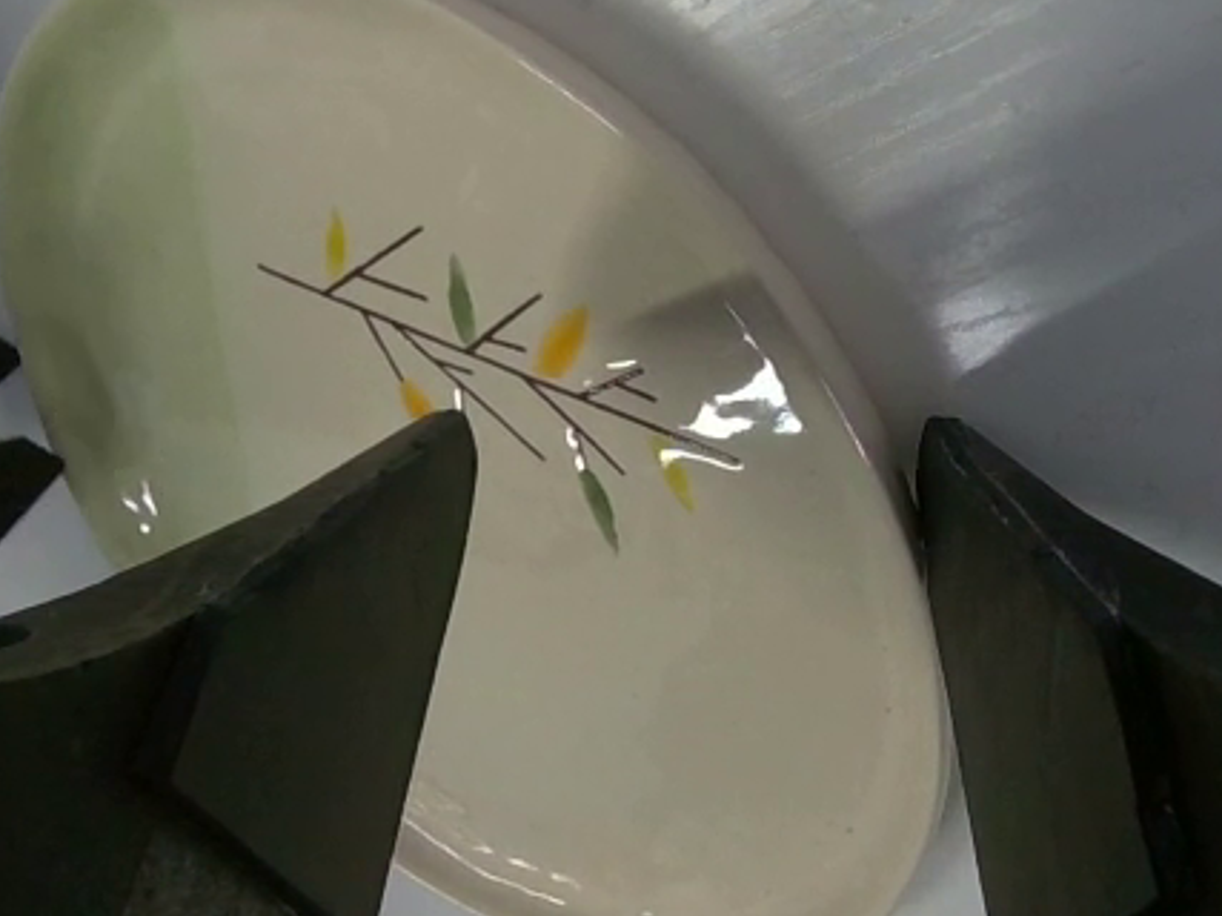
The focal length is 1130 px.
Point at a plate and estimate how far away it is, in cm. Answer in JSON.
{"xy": [319, 207], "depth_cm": 17.7}
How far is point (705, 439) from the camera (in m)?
0.16
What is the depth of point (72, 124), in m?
0.20
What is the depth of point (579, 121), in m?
0.15
